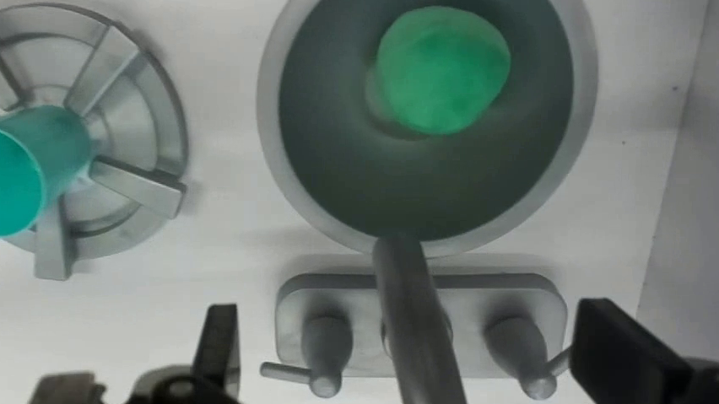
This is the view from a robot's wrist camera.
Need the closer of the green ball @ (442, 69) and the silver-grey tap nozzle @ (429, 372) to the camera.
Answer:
The silver-grey tap nozzle
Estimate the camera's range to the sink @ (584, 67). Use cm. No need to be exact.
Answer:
32 cm
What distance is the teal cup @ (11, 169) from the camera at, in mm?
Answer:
282 mm
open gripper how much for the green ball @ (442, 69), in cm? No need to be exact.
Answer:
7 cm
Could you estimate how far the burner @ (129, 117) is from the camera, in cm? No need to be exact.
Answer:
32 cm
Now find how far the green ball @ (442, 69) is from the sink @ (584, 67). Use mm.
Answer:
71 mm
